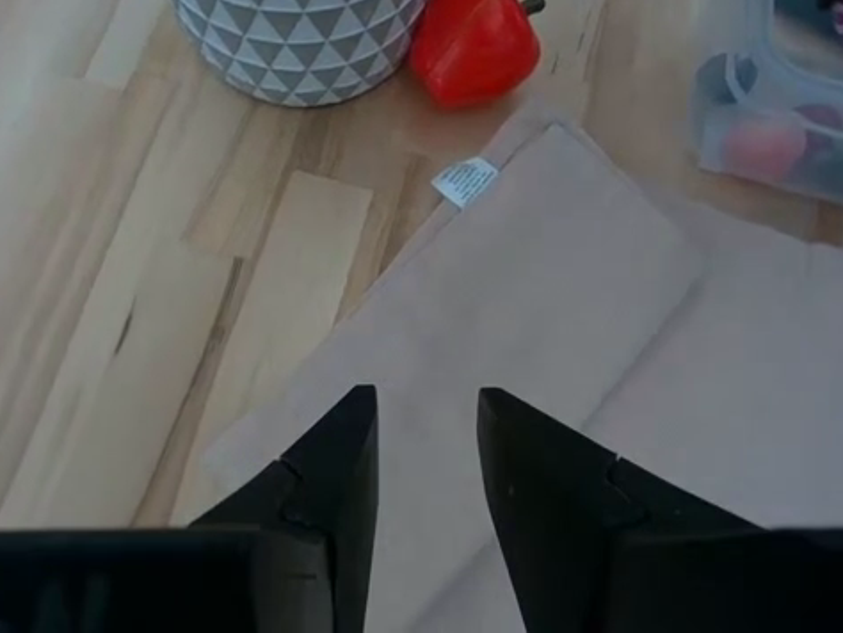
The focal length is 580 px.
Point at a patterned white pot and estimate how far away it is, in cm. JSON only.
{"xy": [305, 48], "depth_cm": 25.0}
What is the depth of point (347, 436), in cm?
8.2
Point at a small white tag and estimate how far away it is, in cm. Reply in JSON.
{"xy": [466, 178], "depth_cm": 27.6}
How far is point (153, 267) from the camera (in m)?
0.273
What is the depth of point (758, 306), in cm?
27.2
